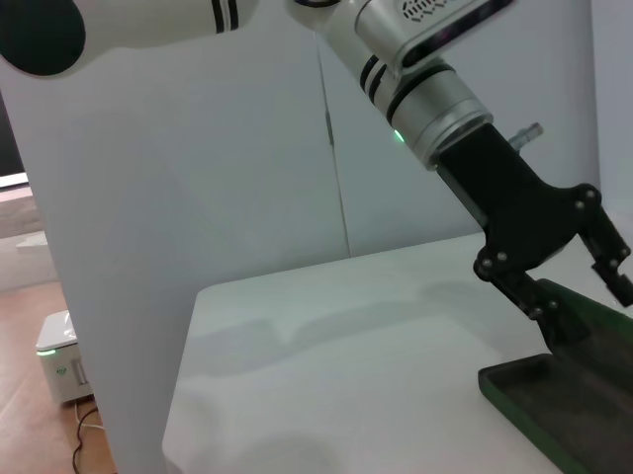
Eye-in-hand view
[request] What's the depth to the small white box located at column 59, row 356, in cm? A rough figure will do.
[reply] approx. 156 cm
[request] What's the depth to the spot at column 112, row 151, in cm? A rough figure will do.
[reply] approx. 72 cm
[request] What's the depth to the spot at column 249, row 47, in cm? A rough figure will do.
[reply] approx. 74 cm
